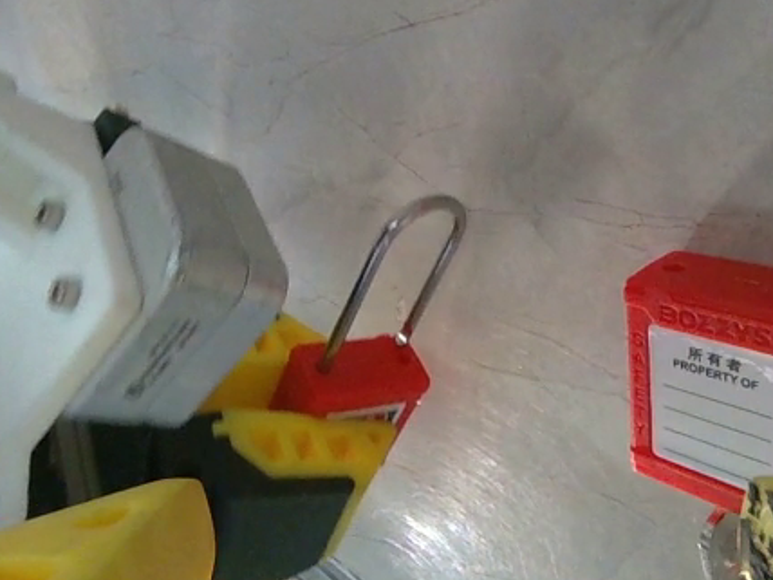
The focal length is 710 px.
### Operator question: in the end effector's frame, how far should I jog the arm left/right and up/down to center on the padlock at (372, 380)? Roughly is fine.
3 cm left, then 5 cm down

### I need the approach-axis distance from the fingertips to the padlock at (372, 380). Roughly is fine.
10 cm

